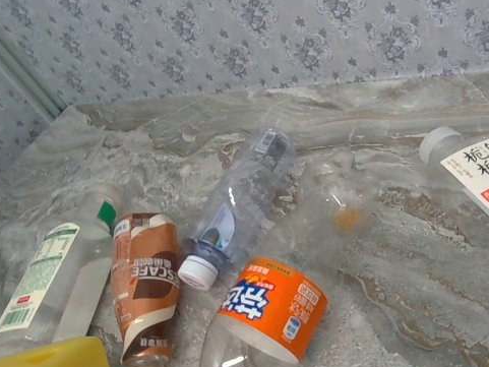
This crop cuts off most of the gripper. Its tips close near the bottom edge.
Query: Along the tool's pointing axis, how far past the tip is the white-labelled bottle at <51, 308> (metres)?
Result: 0.20
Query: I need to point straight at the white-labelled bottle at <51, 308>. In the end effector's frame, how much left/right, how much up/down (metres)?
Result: 0.21 to the left / 0.15 down
